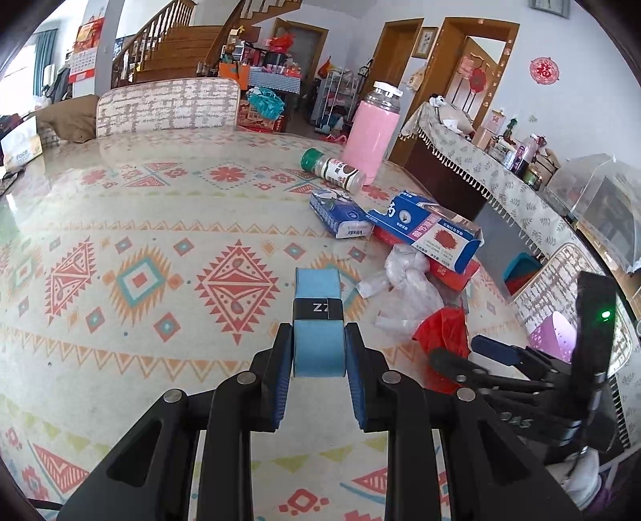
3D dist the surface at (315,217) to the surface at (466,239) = 0.18 m.
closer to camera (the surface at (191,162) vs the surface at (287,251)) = The surface at (287,251).
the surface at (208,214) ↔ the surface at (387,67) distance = 3.92 m.
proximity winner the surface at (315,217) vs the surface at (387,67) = The surface at (315,217).
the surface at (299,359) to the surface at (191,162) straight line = 0.37 m.
